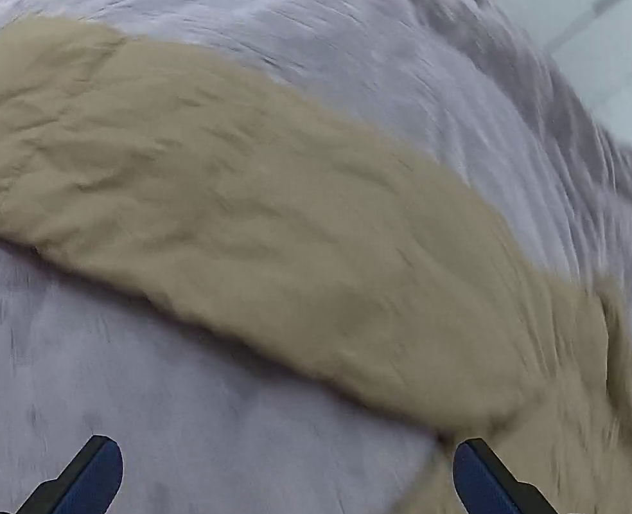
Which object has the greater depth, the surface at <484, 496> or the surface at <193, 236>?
I'd go with the surface at <193, 236>.
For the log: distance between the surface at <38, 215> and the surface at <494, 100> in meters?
Just about 0.577m.
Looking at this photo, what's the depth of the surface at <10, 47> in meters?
Approximately 0.189m.
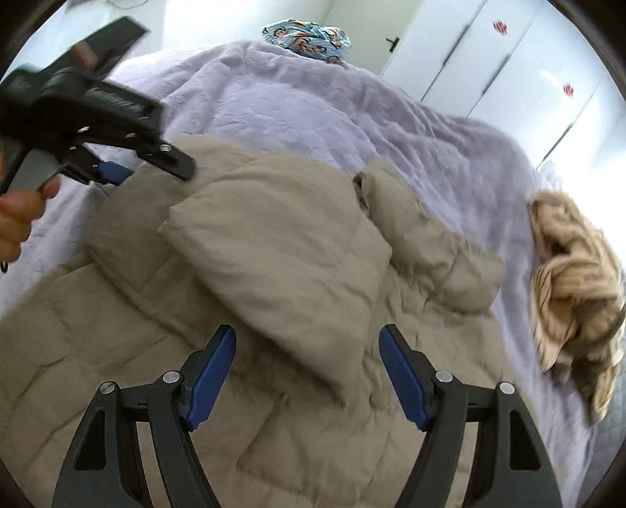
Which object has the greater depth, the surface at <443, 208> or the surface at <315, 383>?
I'd go with the surface at <443, 208>.
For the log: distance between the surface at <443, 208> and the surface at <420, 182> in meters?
Just about 0.066m.
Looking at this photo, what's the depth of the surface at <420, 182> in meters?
Approximately 0.404m.
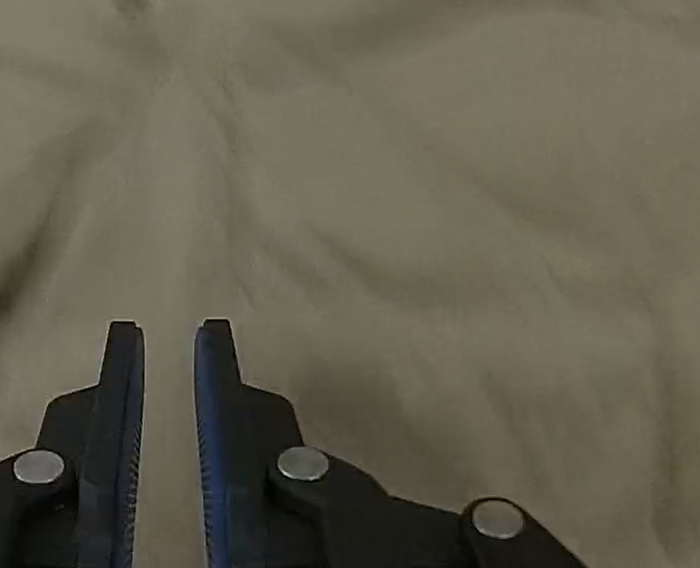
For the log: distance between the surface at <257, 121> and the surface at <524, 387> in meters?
Just about 0.091m.
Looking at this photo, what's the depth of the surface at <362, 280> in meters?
Approximately 0.148m.
